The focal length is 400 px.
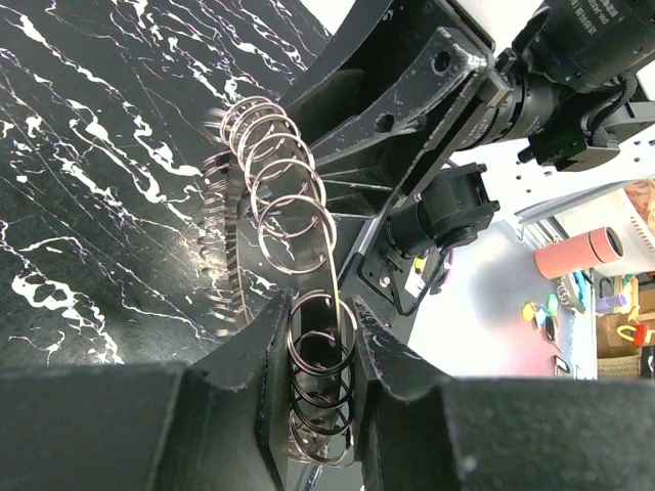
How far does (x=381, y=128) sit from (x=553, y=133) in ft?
0.504

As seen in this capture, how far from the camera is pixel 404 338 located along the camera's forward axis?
1.658ft

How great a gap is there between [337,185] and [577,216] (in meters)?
0.842

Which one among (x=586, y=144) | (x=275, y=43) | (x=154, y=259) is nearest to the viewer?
(x=586, y=144)

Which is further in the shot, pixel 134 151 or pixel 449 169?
pixel 449 169

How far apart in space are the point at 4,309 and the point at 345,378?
11.77 inches

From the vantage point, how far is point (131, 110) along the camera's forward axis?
39.7 centimetres

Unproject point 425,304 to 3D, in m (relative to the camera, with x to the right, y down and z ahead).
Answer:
(0.134, 0.077, 0.555)

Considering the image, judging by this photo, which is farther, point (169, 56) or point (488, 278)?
point (488, 278)

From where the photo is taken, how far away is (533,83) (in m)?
0.222

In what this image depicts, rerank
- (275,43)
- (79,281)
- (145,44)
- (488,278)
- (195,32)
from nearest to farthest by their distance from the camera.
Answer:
1. (79,281)
2. (145,44)
3. (195,32)
4. (275,43)
5. (488,278)

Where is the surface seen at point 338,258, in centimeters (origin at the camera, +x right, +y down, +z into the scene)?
(1.2, 1.1, 50.6)

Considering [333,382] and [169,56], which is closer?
[333,382]

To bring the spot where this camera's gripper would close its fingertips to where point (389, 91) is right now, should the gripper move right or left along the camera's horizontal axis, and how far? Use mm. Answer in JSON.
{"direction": "right", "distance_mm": 28}

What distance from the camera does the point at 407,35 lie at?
0.181 metres

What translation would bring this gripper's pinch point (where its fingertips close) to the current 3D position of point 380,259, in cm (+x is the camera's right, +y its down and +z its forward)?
(6.9, -0.6, 37.2)

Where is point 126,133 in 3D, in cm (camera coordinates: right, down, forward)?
(-19.7, -11.3, 38.5)

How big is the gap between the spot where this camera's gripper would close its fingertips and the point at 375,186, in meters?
0.086

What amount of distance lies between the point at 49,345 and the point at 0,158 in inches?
6.16

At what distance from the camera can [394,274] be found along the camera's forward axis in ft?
1.729

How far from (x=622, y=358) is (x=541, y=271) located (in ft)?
6.878

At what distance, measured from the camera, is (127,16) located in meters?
0.432

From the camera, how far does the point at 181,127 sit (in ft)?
1.392

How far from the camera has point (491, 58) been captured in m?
0.154

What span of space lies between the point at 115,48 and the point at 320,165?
0.353m

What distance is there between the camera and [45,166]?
0.333 m

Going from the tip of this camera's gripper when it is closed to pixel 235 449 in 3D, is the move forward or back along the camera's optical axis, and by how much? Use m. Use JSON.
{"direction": "back", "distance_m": 0.089}
